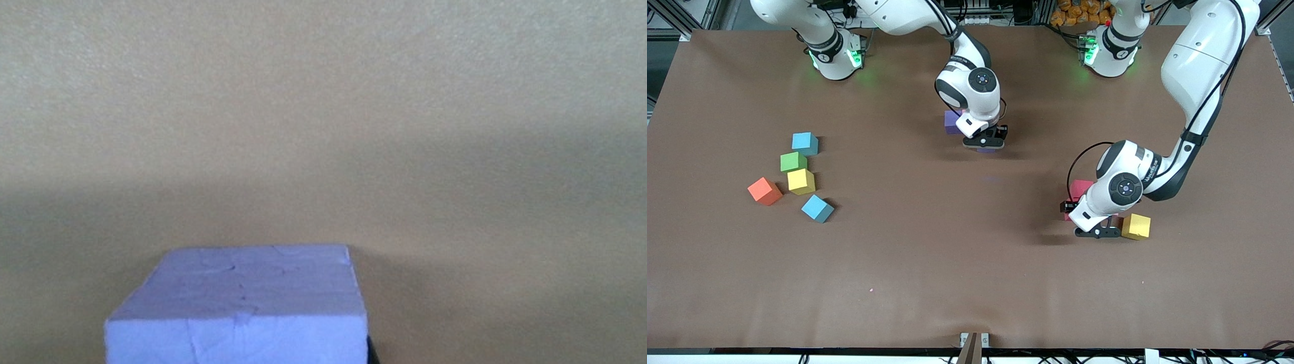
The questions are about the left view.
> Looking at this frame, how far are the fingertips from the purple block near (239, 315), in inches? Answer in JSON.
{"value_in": 2.3}
